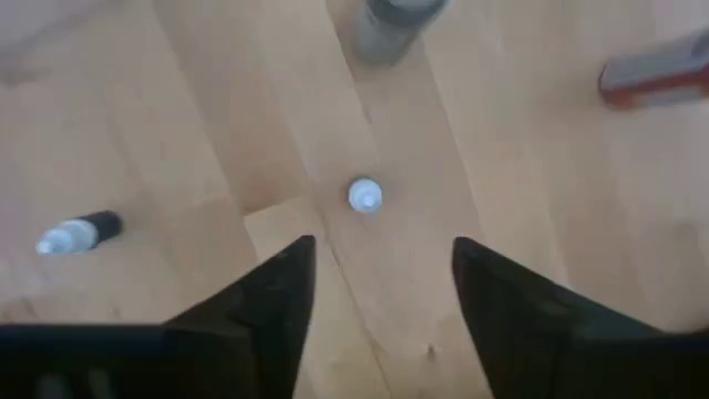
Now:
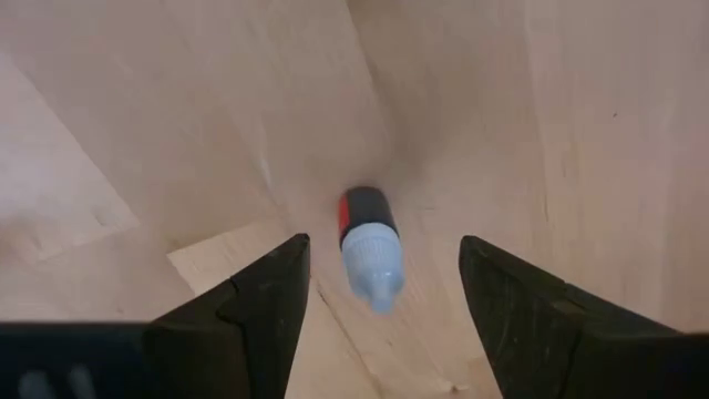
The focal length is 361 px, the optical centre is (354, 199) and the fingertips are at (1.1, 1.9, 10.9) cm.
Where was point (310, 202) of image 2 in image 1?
[329, 181]
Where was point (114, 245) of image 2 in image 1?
[213, 208]
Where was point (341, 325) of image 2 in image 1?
[347, 282]
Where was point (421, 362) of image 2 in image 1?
[405, 323]
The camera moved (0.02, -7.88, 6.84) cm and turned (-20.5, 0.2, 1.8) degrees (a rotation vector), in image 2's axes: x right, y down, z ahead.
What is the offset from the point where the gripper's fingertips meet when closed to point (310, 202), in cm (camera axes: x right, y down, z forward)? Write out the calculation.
Match in image 1: (329, 181)
Lens distortion: small
With the camera's turn undone = (329, 181) rotated by (20.5, -0.2, -1.8) degrees = (323, 44)
Parallax in y = 44 - 202 = -158 px
Pixels from centre = 44 - 199 = -155 px
Depth = (focal length × move down - pixels from centre × move ahead) / parallax = (361 × (-7.88) - (-155) × 6.84) / (-158) = (-2844.68 - (-1060.2)) / (-158) = -1784.48 / (-158) = 11.3 cm
Right of the camera = (x - centre x) × depth / focal length = (310 - 354) × 11.3 / 361 = -1.4 cm
Down from the camera = (y - centre y) × depth / focal length = (202 - 199) × 11.3 / 361 = 0.1 cm
Offset = (right, down, depth) - fingertips = (-1.4, 0.1, 11.3) - (1.1, 1.9, 10.9) = (-2.5, -1.8, 0.4) cm
Would closing now pinch that exact spot? maybe
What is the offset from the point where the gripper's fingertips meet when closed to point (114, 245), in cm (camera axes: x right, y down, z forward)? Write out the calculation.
Match in image 1: (213, 208)
Lens distortion: small
With the camera's turn undone = (213, 208) rotated by (20.5, -0.2, -1.8) degrees = (202, 79)
Parallax in y = 79 - 245 = -166 px
Pixels from centre = 79 - 199 = -120 px
Depth = (focal length × move down - pixels from centre × move ahead) / parallax = (361 × (-7.88) - (-120) × 6.84) / (-166) = (-2844.68 - (-820.8)) / (-166) = -2023.88 / (-166) = 12.2 cm
Right of the camera = (x - centre x) × depth / focal length = (114 - 354) × 12.2 / 361 = -8.1 cm
Down from the camera = (y - centre y) × depth / focal length = (245 - 199) × 12.2 / 361 = 1.6 cm
Offset = (right, down, depth) - fingertips = (-8.1, 1.6, 12.2) - (1.1, 1.9, 10.9) = (-9.2, -0.3, 1.3) cm
Would closing now pinch that exact spot? no
